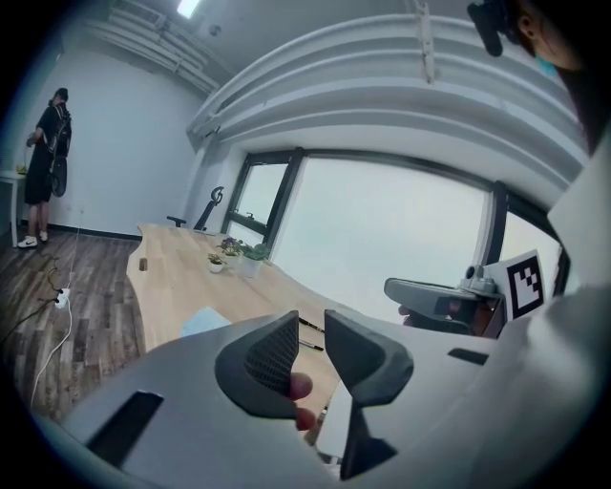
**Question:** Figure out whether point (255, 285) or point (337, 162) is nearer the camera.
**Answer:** point (255, 285)

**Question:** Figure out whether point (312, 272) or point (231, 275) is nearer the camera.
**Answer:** point (231, 275)

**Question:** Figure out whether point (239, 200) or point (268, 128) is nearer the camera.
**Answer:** point (268, 128)

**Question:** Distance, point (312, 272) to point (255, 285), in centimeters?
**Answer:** 66.8 cm

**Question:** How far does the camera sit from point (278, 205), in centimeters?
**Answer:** 134.3 cm

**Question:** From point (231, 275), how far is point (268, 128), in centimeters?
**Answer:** 142.1 cm

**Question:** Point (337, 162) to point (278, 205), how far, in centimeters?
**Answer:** 67.6 cm

